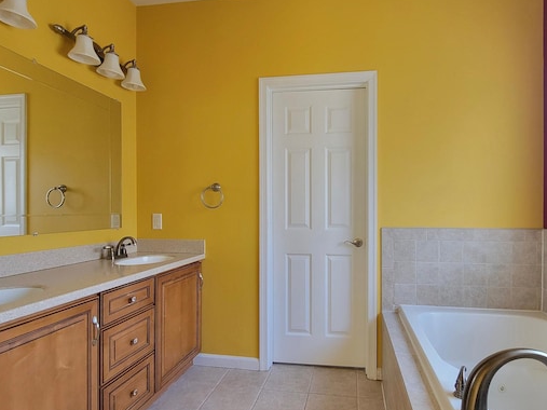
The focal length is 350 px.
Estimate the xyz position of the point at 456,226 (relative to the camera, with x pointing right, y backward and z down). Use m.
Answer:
(1.20, -2.38, 0.14)

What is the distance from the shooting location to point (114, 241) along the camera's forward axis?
8.03 ft

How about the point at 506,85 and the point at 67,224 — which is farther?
the point at 506,85

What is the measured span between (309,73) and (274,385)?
2.14 metres

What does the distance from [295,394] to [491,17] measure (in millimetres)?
2709

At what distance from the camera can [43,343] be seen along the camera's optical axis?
3.93 ft

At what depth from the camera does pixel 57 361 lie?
1.26 meters

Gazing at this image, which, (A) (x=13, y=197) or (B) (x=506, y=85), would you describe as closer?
(A) (x=13, y=197)

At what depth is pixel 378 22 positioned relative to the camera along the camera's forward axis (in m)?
2.48

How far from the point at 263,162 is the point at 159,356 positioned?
1.43 metres

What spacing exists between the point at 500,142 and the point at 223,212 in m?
1.89

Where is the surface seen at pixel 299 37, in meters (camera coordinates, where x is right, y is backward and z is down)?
(0.18, -2.55, -1.18)

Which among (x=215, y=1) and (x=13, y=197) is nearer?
(x=13, y=197)

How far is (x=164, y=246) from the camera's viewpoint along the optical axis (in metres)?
2.64

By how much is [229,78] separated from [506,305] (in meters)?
2.43

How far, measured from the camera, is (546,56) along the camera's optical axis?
231cm

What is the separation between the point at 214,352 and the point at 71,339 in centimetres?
143

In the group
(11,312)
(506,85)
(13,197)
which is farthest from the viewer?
(506,85)

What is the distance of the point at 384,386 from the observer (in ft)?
7.18

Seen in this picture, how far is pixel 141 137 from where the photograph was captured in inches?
107

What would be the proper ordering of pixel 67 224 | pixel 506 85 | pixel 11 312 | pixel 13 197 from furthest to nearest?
pixel 506 85
pixel 67 224
pixel 13 197
pixel 11 312

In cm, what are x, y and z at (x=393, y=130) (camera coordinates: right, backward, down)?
(80, -245, -50)

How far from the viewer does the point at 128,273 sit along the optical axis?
1722 mm
